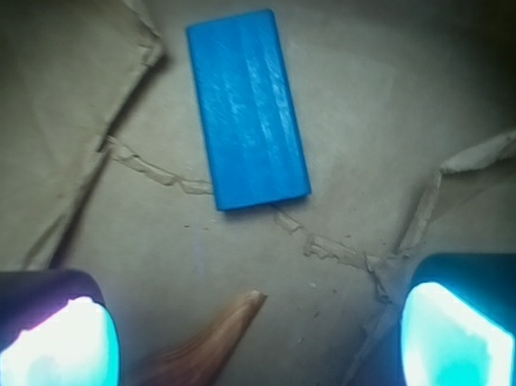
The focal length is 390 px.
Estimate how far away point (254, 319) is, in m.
0.126
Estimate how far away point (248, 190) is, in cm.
11.6
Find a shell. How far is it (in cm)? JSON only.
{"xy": [203, 357], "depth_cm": 12.2}
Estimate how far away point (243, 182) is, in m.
0.117
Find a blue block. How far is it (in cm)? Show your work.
Location: (246, 108)
Opposite edges: (229, 17), (265, 206)
Size in pixels = √((265 − 229)² + (206 − 17)²) = 192 px
Physical size ≈ 6.1 cm
Distance from the camera = focal length × physical size ÷ size in pixels = 390 × 6.1 ÷ 192 = 12.4 cm
